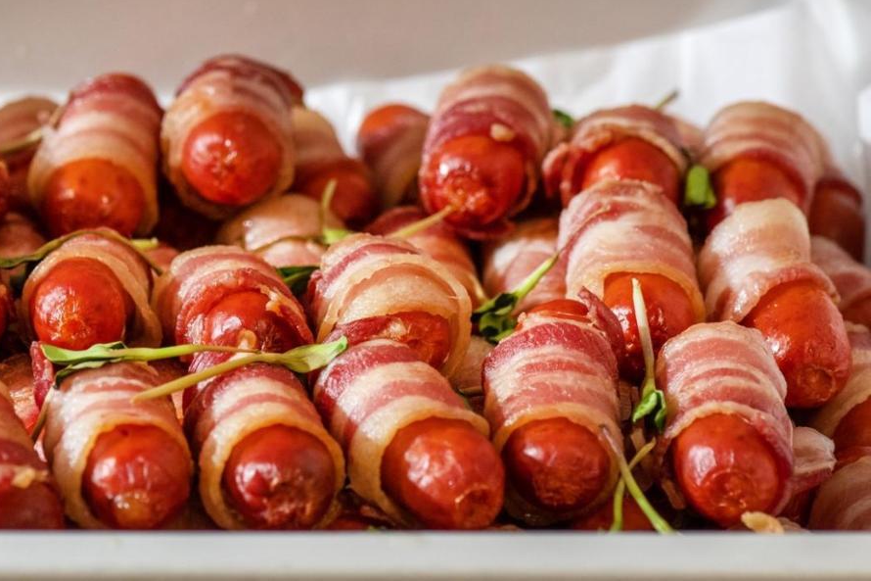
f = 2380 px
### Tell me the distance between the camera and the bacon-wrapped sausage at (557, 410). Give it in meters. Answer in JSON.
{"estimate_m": 0.464}

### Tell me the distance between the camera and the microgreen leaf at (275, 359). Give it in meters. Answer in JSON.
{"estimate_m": 0.474}

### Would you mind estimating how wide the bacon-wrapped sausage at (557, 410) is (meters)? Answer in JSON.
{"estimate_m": 0.026}

